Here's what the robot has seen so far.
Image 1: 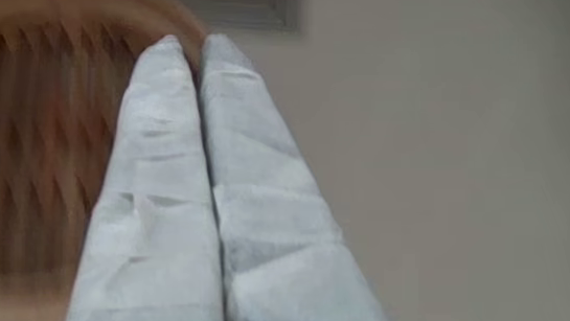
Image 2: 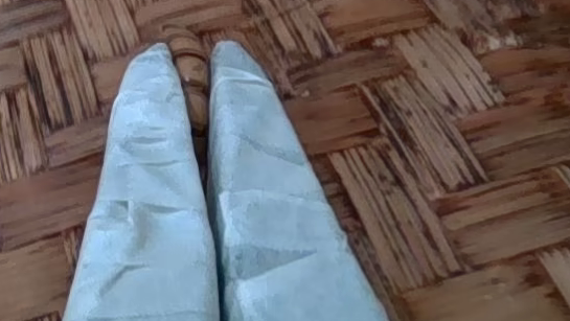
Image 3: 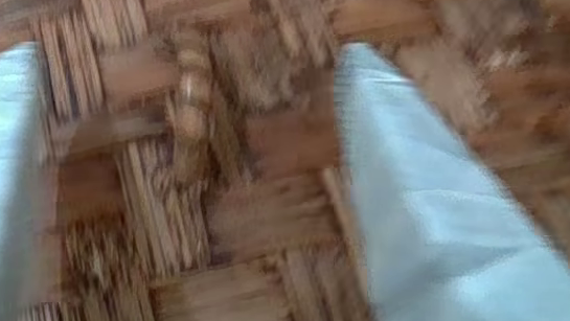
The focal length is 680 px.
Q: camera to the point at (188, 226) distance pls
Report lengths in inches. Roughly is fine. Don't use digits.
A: Five inches
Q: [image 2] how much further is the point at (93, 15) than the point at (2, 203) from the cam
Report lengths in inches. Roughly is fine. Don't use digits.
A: One inch
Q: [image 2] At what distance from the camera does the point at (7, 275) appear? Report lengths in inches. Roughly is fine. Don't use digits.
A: Five inches
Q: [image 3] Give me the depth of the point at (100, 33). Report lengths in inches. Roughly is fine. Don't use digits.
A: Six inches
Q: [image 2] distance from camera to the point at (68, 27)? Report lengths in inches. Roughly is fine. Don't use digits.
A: Seven inches
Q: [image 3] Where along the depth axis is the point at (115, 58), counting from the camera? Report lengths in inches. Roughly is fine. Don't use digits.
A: Six inches
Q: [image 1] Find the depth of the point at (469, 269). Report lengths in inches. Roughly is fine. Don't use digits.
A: Eighteen inches
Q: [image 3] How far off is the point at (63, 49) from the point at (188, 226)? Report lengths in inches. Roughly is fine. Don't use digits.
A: Two inches
